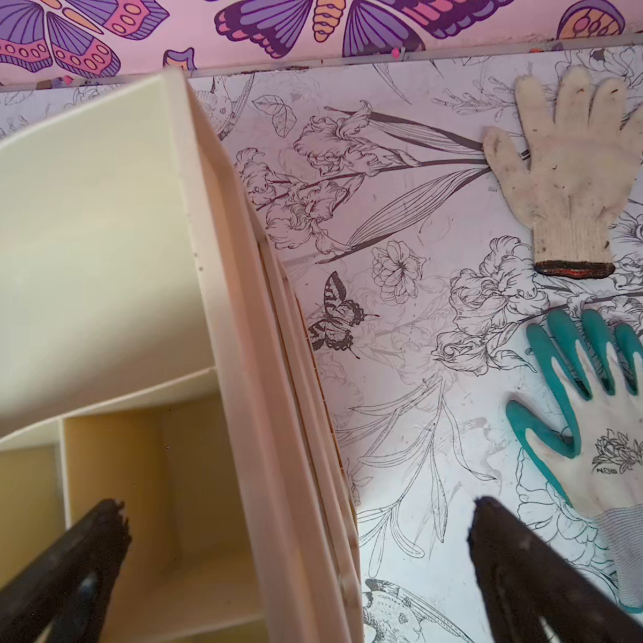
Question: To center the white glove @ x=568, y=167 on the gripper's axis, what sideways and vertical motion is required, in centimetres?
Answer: 27.5 cm to the right, then 4.9 cm up

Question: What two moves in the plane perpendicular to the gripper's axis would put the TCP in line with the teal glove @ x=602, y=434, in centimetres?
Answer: 25.9 cm to the right, then 13.3 cm down

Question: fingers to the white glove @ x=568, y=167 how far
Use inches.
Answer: ~17.1 in

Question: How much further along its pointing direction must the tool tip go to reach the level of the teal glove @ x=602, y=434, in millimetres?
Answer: ~172 mm

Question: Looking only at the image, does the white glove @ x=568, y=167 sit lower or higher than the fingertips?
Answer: higher

